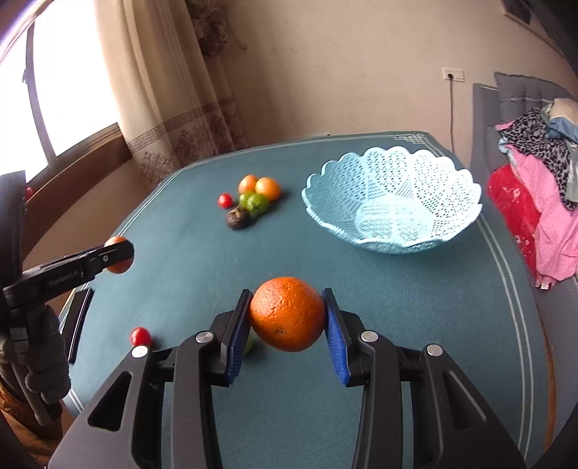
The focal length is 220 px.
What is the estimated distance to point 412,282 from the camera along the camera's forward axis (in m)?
0.19

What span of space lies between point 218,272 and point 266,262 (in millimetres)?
65

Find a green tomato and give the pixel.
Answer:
(250, 345)

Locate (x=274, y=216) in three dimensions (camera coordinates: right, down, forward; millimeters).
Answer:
(-19, -33, 333)

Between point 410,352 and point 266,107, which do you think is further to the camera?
point 266,107

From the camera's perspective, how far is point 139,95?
21.01 inches

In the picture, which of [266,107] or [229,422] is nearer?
[229,422]

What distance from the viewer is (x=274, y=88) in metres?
1.23

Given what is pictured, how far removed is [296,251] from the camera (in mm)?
271

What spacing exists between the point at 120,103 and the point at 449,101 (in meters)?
1.82

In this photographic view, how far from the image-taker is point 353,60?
1.01 metres

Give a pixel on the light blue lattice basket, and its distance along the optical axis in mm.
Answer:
[415, 173], 278 mm

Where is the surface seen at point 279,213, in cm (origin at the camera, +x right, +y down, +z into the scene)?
(-1.1, -3.8, 33.7)

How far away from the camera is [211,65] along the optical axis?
1.05 meters

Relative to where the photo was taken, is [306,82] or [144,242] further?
[306,82]

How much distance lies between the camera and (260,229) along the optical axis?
1.049 ft

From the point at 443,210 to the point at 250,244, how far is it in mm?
261

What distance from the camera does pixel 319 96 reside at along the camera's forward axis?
4.013 ft

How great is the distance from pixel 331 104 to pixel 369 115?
10.22 inches
